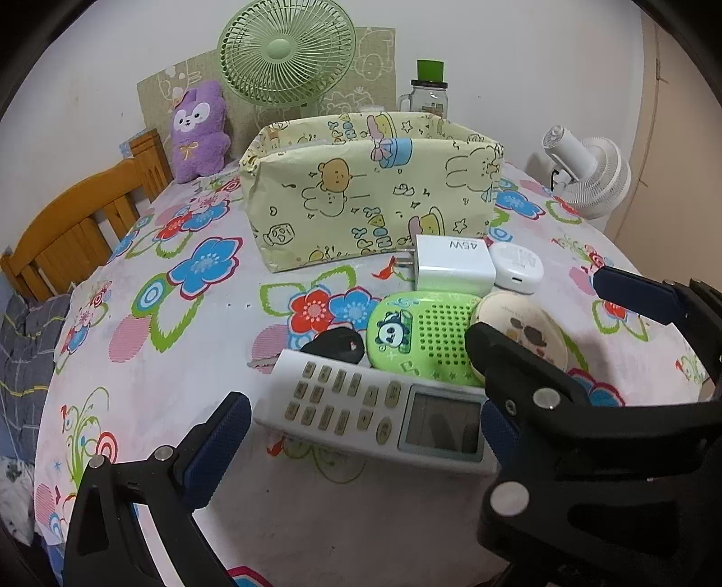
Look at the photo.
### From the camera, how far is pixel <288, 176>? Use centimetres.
16 cm

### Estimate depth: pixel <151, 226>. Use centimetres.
33 cm

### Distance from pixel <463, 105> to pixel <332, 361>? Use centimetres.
74 cm

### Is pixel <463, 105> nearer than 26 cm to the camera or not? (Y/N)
N

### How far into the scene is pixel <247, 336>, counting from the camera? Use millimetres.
181 mm

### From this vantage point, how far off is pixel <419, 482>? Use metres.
0.12 m

